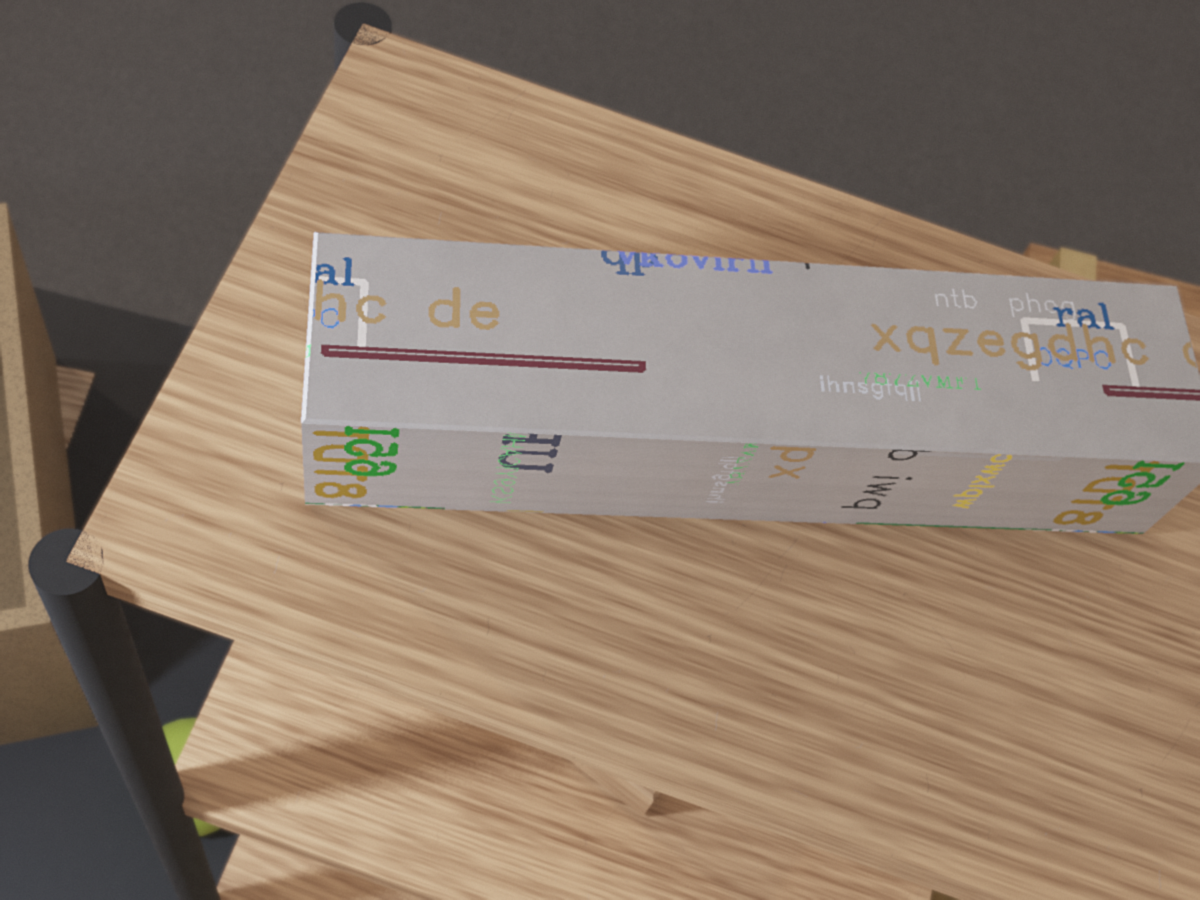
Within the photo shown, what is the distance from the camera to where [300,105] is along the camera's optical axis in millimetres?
2139

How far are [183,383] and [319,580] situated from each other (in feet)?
0.192

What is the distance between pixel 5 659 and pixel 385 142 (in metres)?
0.495

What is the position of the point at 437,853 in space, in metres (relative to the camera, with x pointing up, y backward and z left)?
(-0.134, -0.495, 0.054)

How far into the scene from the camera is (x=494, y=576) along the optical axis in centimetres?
33.5

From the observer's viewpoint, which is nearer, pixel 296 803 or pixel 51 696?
pixel 296 803

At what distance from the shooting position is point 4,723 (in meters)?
0.849

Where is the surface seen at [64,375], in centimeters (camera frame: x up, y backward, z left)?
(5.0, -99.5, 35.7)

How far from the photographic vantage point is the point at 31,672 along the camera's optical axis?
0.794 meters

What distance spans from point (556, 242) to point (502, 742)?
0.677 ft

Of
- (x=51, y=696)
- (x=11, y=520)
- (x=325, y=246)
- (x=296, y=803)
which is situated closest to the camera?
(x=325, y=246)

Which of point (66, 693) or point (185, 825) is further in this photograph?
point (66, 693)

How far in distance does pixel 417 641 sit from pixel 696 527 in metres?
0.070

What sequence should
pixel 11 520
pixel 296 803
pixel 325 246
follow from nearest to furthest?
pixel 325 246
pixel 296 803
pixel 11 520

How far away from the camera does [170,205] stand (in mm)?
2026

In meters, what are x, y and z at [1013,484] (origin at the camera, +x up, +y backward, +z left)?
(-0.008, -0.338, -0.094)

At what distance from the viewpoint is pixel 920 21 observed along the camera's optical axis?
2410mm

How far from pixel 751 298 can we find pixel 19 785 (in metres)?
0.691

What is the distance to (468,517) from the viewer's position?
1.117ft

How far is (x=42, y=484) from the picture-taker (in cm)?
80.7

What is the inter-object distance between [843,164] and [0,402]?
1.528 metres

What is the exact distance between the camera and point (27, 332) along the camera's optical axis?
2.805 feet
